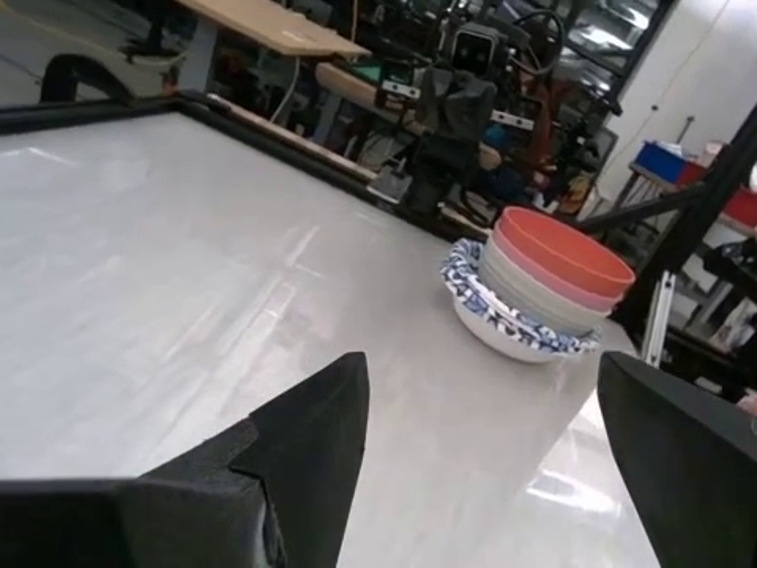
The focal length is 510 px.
right shift needed to reach the blue-patterned white bowl at pixel [521, 328]?
Answer:
yes
Looking at this frame, should the TCP go left to align with the pink bowl at pixel [592, 300]?
Answer:
no
Quick check: fingertips to the blue-patterned white bowl at pixel [521, 328], along the approach axis, how far? Reply in plain English.
Answer:
Only counting the approach direction, the blue-patterned white bowl at pixel [521, 328] is forward of the fingertip plane by 339 mm.
